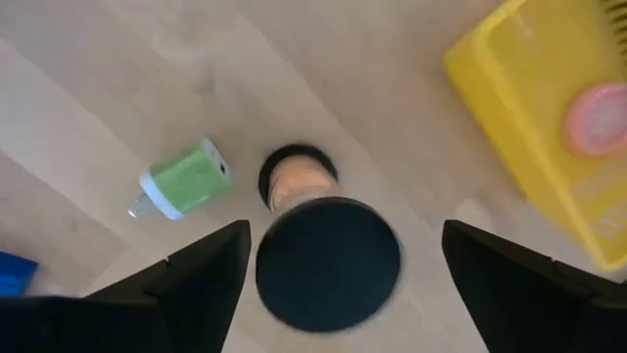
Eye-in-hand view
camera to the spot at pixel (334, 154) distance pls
17.2 cm

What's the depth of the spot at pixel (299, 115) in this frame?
16.3 cm

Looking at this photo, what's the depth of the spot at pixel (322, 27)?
15.3 cm

